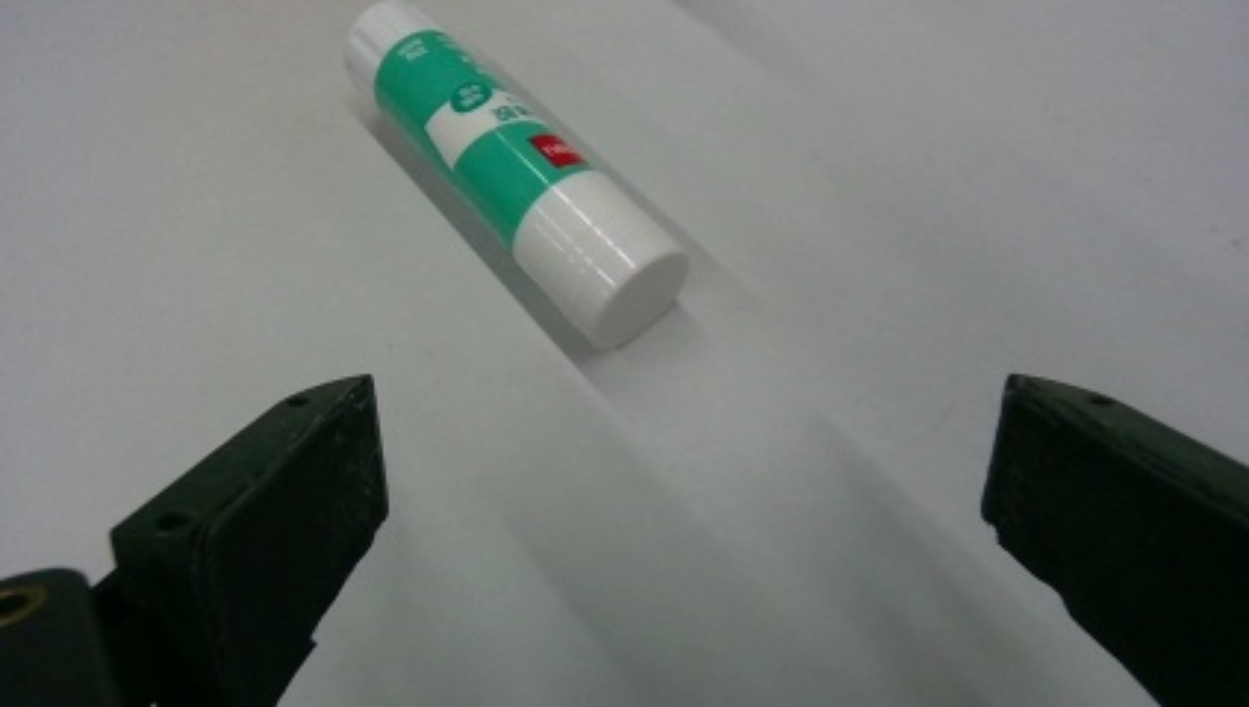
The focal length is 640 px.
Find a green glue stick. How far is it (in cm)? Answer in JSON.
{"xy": [605, 260], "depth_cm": 11.7}
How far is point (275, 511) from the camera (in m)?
0.066
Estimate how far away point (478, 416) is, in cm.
13.1
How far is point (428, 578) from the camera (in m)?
0.118
